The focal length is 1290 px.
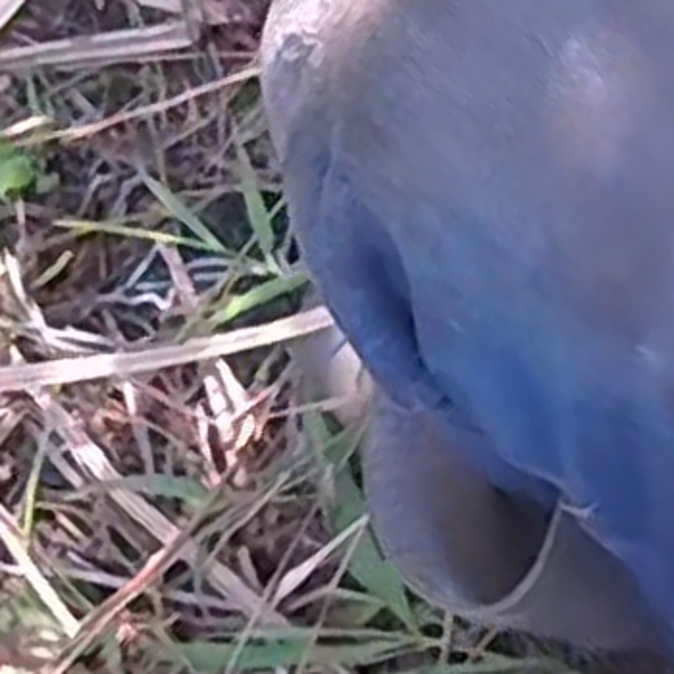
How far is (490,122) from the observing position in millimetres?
201

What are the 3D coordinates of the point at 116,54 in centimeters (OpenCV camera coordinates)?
(-11.7, -15.0, 67.5)

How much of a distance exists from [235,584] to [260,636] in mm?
27

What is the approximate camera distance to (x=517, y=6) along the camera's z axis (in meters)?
0.20

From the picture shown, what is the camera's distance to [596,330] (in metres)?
0.23

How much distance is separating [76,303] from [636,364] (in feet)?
1.53

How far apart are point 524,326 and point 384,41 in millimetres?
57

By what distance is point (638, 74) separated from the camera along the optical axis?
19.7 cm

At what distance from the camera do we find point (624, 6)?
0.640 ft

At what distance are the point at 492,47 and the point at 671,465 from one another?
0.329ft

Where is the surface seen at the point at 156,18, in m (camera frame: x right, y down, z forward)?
(-0.095, -0.168, 0.668)

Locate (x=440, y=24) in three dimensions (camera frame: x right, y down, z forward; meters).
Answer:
(0.016, -0.049, 0.200)

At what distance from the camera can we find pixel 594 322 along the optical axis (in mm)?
224

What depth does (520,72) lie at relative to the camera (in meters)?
0.20

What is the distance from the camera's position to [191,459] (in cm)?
67.4

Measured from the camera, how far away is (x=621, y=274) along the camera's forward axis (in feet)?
0.71
